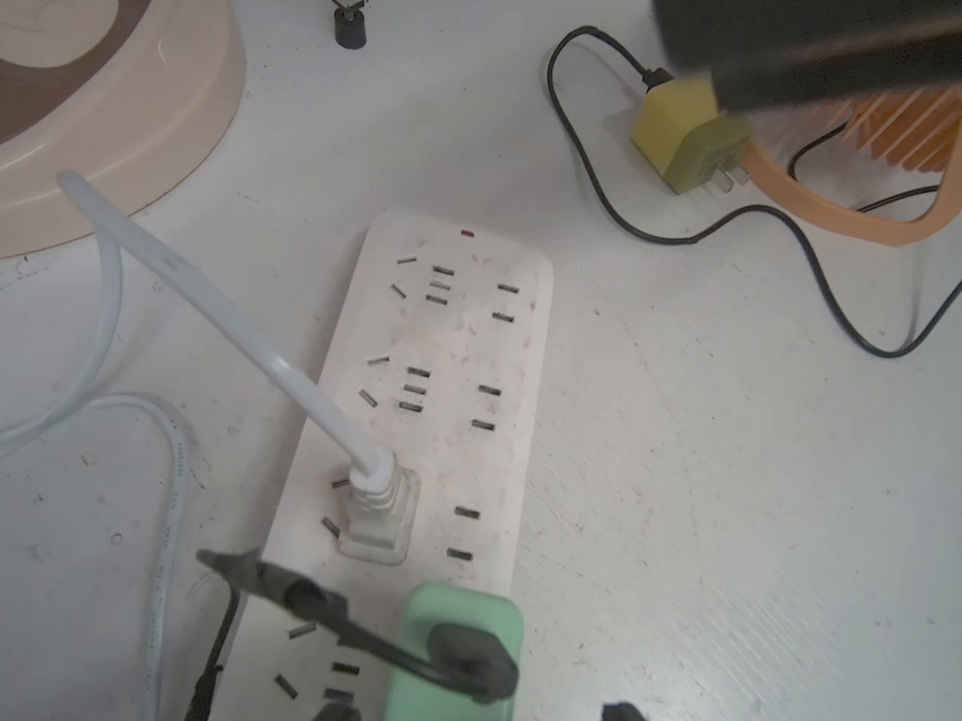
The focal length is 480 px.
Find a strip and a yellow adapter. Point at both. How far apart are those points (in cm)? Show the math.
Strip: pixel (442, 400), depth ≈ 17.8 cm
Yellow adapter: pixel (685, 136), depth ≈ 23.2 cm
Offset across the image ≈ 17.2 cm
Depth offset = 23.2 - 17.8 = 5.4 cm
Total distance = √(offset across the image² + depth offset²) = √(17.2² + 5.4²) = 18.0 cm
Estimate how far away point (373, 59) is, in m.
0.255
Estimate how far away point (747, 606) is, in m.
0.180
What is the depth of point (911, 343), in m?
0.237
